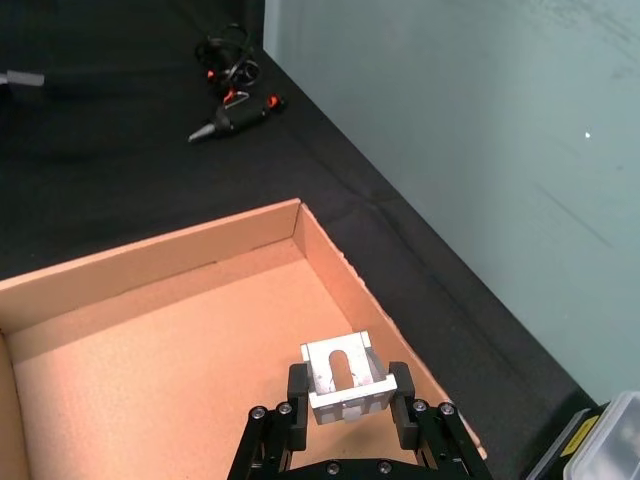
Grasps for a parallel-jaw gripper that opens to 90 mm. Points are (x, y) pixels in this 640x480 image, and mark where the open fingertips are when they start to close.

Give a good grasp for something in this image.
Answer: [[189, 78], [267, 80]]

